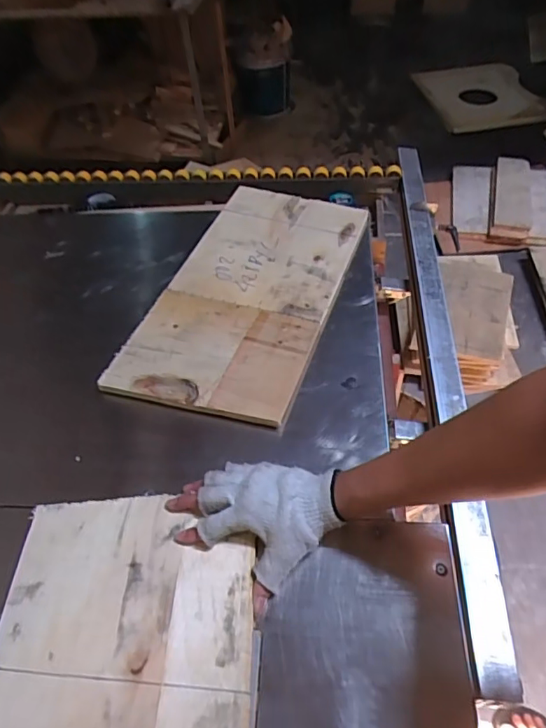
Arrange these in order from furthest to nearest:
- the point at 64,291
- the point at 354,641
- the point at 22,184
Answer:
the point at 22,184 > the point at 64,291 > the point at 354,641

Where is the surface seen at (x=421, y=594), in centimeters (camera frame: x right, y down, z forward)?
(14.8, 22.9, 50.4)

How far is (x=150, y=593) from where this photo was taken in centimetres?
50.8

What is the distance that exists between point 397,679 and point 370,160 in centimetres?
205.7

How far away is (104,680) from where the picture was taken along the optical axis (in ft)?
1.521

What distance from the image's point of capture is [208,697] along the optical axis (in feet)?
1.484

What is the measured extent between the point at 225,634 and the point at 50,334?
51.2cm

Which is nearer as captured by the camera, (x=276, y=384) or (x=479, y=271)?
(x=276, y=384)

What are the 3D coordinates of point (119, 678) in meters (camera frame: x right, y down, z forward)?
(-0.141, 0.288, 0.464)

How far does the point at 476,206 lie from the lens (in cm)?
185.0

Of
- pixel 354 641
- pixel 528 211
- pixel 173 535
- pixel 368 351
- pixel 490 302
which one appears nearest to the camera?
pixel 354 641

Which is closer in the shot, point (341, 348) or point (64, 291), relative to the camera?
point (341, 348)

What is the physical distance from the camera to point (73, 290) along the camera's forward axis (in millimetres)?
836

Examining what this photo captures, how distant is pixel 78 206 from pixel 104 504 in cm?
70.9

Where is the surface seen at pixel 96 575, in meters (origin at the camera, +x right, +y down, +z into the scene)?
(-0.181, 0.217, 0.522)

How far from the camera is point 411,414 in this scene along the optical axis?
110.2 centimetres

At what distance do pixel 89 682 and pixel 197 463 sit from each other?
0.792 feet

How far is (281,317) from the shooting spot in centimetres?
72.6

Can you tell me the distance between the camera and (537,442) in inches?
14.83

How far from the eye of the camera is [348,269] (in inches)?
30.95

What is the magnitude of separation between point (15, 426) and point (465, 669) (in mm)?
580

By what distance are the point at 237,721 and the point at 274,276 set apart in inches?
22.17
